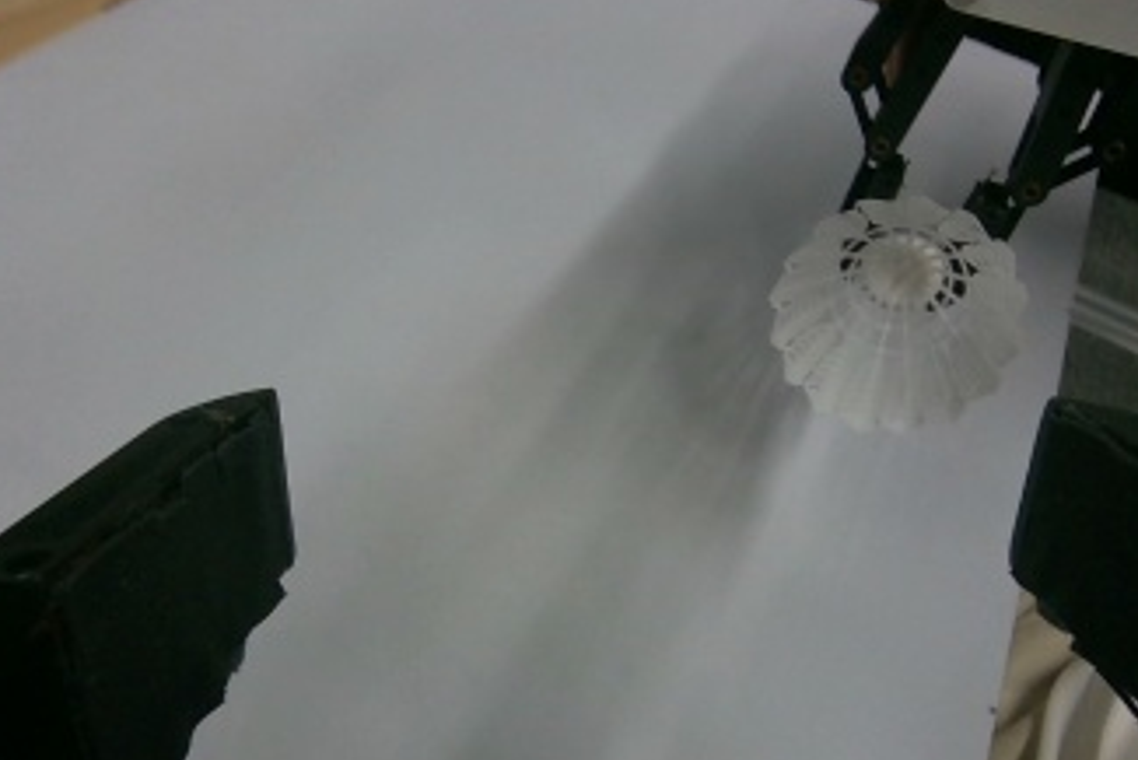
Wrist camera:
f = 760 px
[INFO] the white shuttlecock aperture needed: 7 cm.
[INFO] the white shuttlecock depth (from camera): 22 cm.
